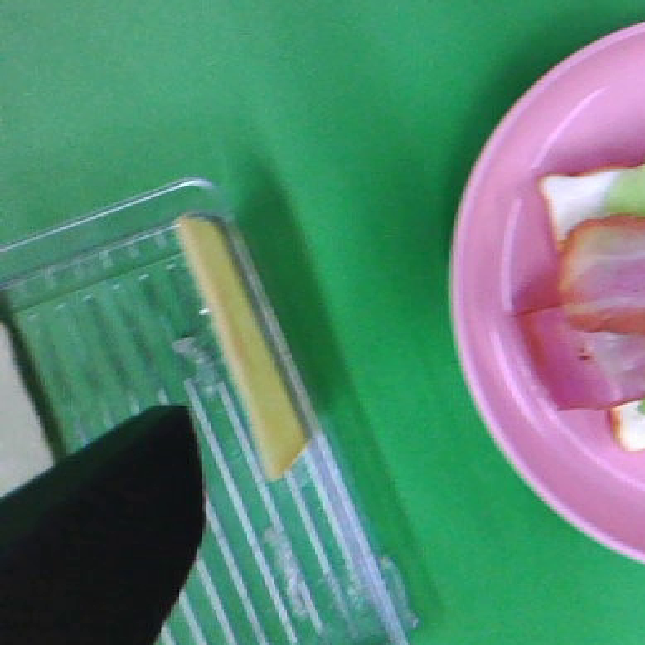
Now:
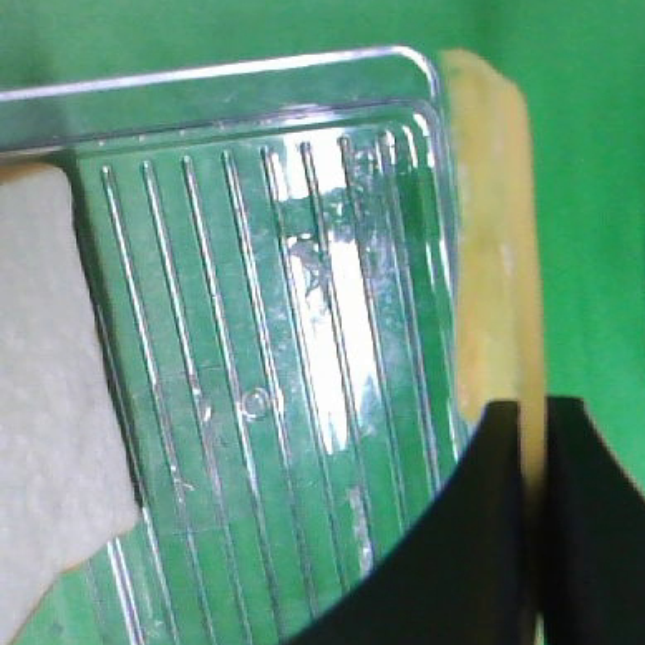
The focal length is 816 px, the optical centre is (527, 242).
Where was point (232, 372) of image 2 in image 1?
hidden
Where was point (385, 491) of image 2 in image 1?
[294, 530]
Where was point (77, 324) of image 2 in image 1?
[26, 434]
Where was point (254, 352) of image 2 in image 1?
hidden
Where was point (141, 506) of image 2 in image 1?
hidden
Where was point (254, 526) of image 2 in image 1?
[195, 579]
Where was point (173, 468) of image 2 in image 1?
hidden
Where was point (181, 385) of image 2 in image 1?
hidden
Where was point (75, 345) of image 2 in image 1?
[25, 450]
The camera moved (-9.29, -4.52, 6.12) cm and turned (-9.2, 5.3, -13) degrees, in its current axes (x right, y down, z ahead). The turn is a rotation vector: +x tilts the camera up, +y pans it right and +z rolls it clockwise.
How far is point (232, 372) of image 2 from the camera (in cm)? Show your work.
Match in image 1: hidden, so can't triangulate
Depth ~ 24.8 cm
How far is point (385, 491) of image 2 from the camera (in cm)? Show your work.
Match in image 1: (294, 530)
Lens distortion: small
Without the rotation = (294, 530) rotated by (9.2, -5.3, 13) degrees = (176, 331)
Parallax in x = 176 - 385 = -209 px
Pixels from centre = 176 - 527 = -351 px
Depth = (focal length * move right - pixels from centre * move ahead) / parallax = (816 * (-9.29) - (-351) * 6.12) / (-209) = (-7580.64 - (-2148.12)) / (-209) = -5432.52 / (-209) = 26.0 cm
